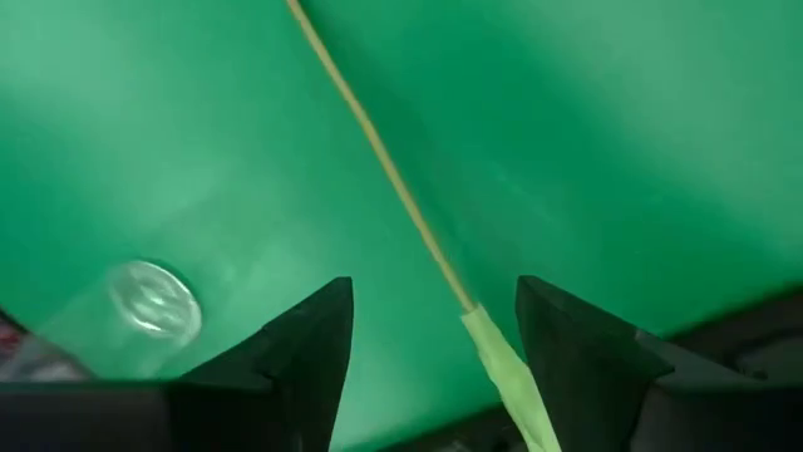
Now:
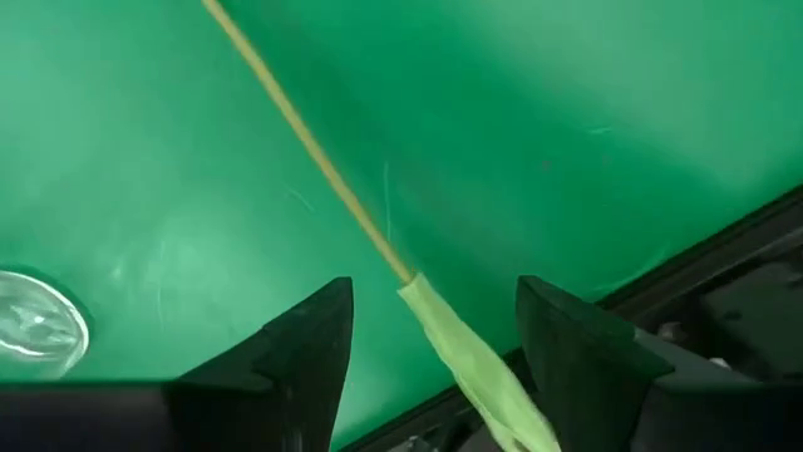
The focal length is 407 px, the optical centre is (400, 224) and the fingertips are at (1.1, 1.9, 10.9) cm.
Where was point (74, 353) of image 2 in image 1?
[185, 334]
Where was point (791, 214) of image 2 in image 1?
out of view
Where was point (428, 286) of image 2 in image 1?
[486, 315]
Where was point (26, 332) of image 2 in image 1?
[154, 311]
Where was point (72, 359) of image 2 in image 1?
[184, 338]
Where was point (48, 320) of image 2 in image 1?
[171, 305]
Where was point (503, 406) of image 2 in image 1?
[538, 425]
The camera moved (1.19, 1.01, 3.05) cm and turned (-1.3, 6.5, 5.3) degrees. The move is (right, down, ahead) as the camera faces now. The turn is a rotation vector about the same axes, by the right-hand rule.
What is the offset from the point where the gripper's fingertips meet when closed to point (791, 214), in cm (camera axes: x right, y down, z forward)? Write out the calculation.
Same point in image 1: out of view, so can't triangulate
Depth by eye ≈ 14.6 cm
Right of the camera ≈ 14.2 cm
Down from the camera ≈ -0.4 cm
Offset = (right, down, depth) - fingertips = (14.2, -0.4, 14.6) - (1.1, 1.9, 10.9) = (13.1, -2.3, 3.7) cm
Between the fingers? no
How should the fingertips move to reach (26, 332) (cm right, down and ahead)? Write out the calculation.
Same point in image 1: (154, 311)
Lens distortion: small
Without the rotation = (154, 311) rotated by (1.3, -6.5, -5.3) degrees = (97, 334)
Disparity in x = 97 - 26 = 71 px
Pixels from centre = 97 - 400 = -303 px
Depth = (focal length × move right - pixels from centre × move ahead) / disparity = (407 × 1.19 - (-303) × 3.05) / 71 = (484.33 - (-924.15)) / 71 = 1408.48 / 71 = 19.8 cm
Right of the camera ≈ -18.4 cm
Down from the camera ≈ 5.3 cm
Offset = (right, down, depth) - fingertips = (-18.4, 5.3, 19.8) - (1.1, 1.9, 10.9) = (-19.5, 3.4, 8.9) cm
Between the fingers? no
